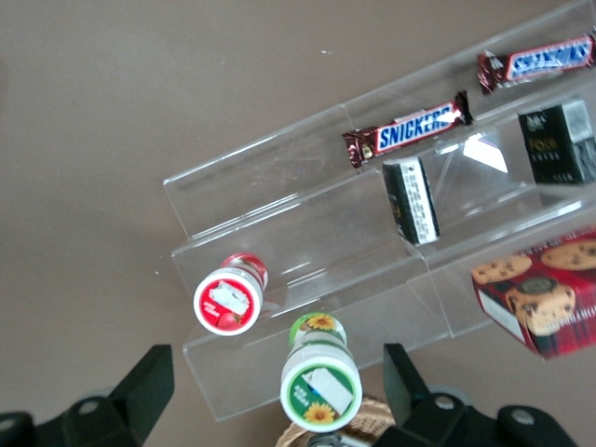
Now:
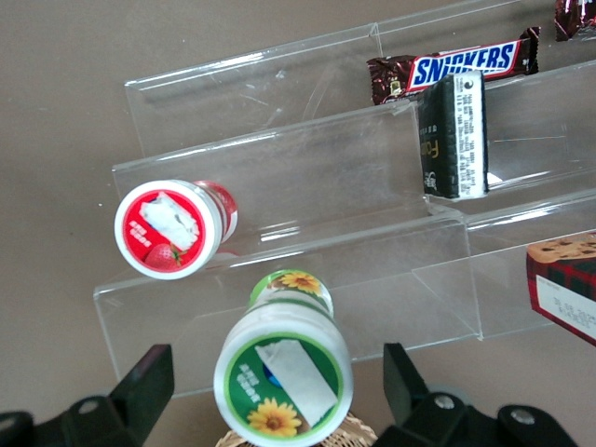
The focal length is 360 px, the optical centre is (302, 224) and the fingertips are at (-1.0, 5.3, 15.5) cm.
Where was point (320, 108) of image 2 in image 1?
[313, 173]
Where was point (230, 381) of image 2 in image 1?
[290, 396]
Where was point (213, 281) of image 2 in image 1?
[262, 328]
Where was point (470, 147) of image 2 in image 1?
[421, 209]
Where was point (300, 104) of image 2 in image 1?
[297, 174]
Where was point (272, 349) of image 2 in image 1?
[311, 375]
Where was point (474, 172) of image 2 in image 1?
[427, 225]
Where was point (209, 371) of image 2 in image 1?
[269, 389]
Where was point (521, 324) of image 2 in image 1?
[478, 321]
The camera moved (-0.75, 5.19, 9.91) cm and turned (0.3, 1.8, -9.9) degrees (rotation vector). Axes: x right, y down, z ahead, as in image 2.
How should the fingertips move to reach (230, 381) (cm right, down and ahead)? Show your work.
In image 1: (290, 396)
Lens distortion: small
Corrected for the turn = (290, 396) rotated by (-0.3, -1.8, 9.9) degrees = (249, 393)
Disparity in x = 249 - 230 = 19 px
Pixels from centre = 249 - 302 = -53 px
Depth = (focal length * move right - pixels from centre * move ahead) / disparity = (360 * (-0.75) - (-53) * 9.91) / 19 = (-270 - (-525.23)) / 19 = 255.23 / 19 = 13.4 cm
Right of the camera = (x - centre x) * depth / focal length = (230 - 302) * 13.4 / 360 = -2.7 cm
Down from the camera = (y - centre y) * depth / focal length = (381 - 224) * 13.4 / 360 = 5.8 cm
From the fingertips = (right, down, depth) - fingertips = (-2.7, 5.8, 13.4) - (-1.0, 5.3, 15.5) = (-1.7, 0.5, -2.1) cm
Between the fingers? yes
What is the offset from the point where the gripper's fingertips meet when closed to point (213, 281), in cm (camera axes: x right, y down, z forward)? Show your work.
In image 1: (262, 328)
Lens distortion: small
Corrected for the turn = (262, 328) rotated by (-0.3, -1.8, 9.9) degrees = (233, 321)
Disparity in y = 321 - 281 = 40 px
Pixels from centre = 321 - 224 = 97 px
Depth = (focal length * move down - pixels from centre * move ahead) / disparity = (360 * 5.19 - 97 * 9.91) / 40 = (1868.4 - 961.27) / 40 = 907.13 / 40 = 22.7 cm
Right of the camera = (x - centre x) * depth / focal length = (213 - 302) * 22.7 / 360 = -5.6 cm
Down from the camera = (y - centre y) * depth / focal length = (281 - 224) * 22.7 / 360 = 3.6 cm
From the fingertips = (right, down, depth) - fingertips = (-5.6, 3.6, 22.7) - (-1.0, 5.3, 15.5) = (-4.6, -1.7, 7.2) cm
Between the fingers? no
